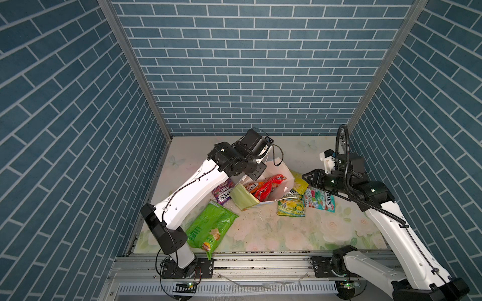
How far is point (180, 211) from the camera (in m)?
0.423
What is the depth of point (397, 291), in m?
0.434
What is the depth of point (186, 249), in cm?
57.3
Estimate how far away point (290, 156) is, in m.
1.130
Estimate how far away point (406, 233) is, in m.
0.426
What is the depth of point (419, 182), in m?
0.727
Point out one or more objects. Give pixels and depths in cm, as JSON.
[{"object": "purple Fox's candy bag", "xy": [222, 193], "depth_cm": 94.3}, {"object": "bright green snack packet", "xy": [211, 227], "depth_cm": 82.5}, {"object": "aluminium mounting rail", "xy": [233, 278], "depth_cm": 73.8}]
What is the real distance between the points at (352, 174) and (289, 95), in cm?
64.6
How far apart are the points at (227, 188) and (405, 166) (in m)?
0.812
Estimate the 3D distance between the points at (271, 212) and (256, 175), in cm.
36.8
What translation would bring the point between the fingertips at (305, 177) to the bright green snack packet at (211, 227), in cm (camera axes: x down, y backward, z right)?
23.6, -9.6, -39.1
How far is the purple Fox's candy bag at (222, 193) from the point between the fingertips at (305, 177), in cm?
43.2
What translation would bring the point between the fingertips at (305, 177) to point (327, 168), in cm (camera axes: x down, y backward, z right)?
-4.0, 8.0, 5.6
